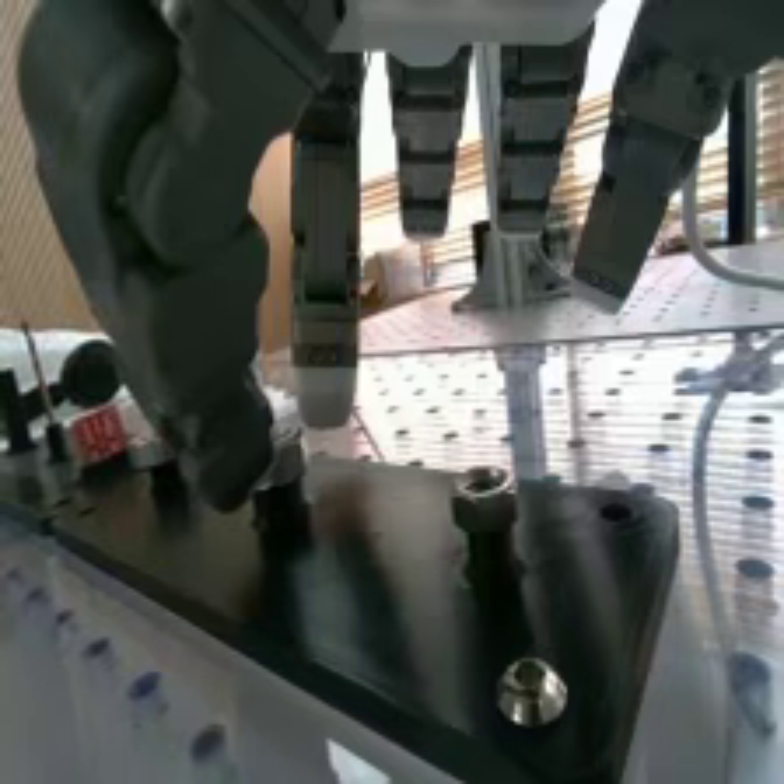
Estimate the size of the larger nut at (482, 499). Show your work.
True size ≈ 1.2 cm
Endpoints: (452, 504), (514, 495)
Apparent size = √((514 − 452)² + (504 − 495)²) = 63 px
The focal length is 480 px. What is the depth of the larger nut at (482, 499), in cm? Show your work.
Distance = focal length × true size / apparent size = 480 × 1.2 / 63 = 9.1 cm
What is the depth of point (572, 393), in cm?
20.8
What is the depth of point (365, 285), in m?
3.272
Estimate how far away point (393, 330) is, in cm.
51.1
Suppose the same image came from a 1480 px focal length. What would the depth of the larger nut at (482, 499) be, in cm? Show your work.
Distance = focal length × true size / apparent size = 1480 × 1.2 / 63 = 28.2 cm
